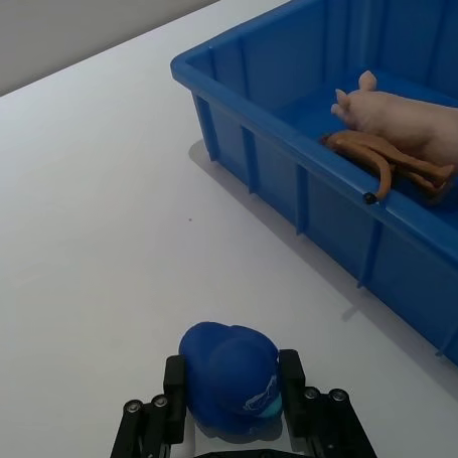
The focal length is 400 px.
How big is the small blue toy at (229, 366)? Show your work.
Real size ≈ 5.0 cm
Endpoints: (226, 325), (236, 442)
Size in pixels = √((236 - 226)² + (442 - 325)²) = 117 px
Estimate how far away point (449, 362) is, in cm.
17.0
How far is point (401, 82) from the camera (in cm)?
30.0
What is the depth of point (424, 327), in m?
0.17
